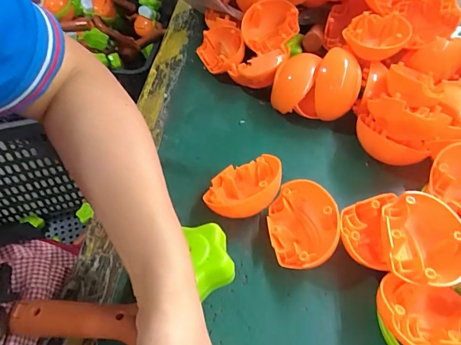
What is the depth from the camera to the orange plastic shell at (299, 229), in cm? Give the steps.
Edge pixels: (303, 179), (303, 269)
Real size across the line of sight ≈ 9.2 cm
Size in the image = 269 − 179 = 90 px
Focal length ≈ 360 px
Distance = focal length × real size ÷ size in the image = 360 × 9.2 ÷ 90 = 36.8 cm
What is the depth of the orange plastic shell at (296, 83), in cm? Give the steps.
Edge pixels: (303, 53), (284, 113)
Real size across the line of sight ≈ 8.6 cm
Size in the image = √((303 − 284)² + (113 − 53)²) = 63 px
Distance = focal length × real size ÷ size in the image = 360 × 8.6 ÷ 63 = 49.1 cm
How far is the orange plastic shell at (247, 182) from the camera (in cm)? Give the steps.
Edge pixels: (202, 199), (282, 173)
Real size across the line of sight ≈ 9.1 cm
Size in the image = √((282 − 202)² + (199 − 173)²) = 84 px
Distance = focal length × real size ÷ size in the image = 360 × 9.1 ÷ 84 = 39.0 cm
